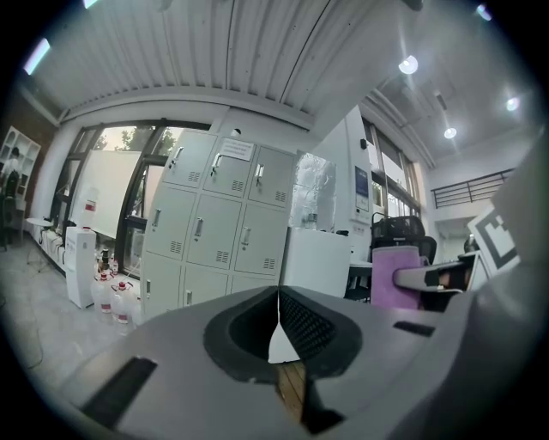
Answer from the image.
Q: Can you tell if the spot at pixel [337, 117] is closer to the camera than the spot at pixel [224, 259]?
A. Yes B. No
A: B
Q: Depth reading at the spot at pixel [354, 292]?
A. 1280 millimeters B. 649 millimeters C. 329 millimeters D. 2527 millimeters
A: A
Q: What's the camera depth reading for the spot at pixel [248, 305]?
A. 39 millimeters B. 71 millimeters
A: B
Q: How far away does the spot at pixel [198, 273] sit from the point where this was shot?
A. 307 millimeters B. 668 millimeters C. 453 millimeters
A: B
Q: please estimate depth for the spot at pixel [167, 246]
A. 634 millimeters B. 290 millimeters C. 1388 millimeters
A: A
Q: I'd like to know the distance between the spot at pixel [167, 246] and the spot at pixel [354, 292].
A. 2622 millimeters B. 1851 millimeters
A: B
Q: Length of the straight line joining the spot at pixel [224, 259] and the spot at pixel [198, 273]?
A. 833 millimeters B. 501 millimeters C. 181 millimeters D. 301 millimeters
A: C
Q: Estimate the distance from the camera to the spot at pixel [333, 143].
A. 3373 millimeters B. 1735 millimeters
A: B
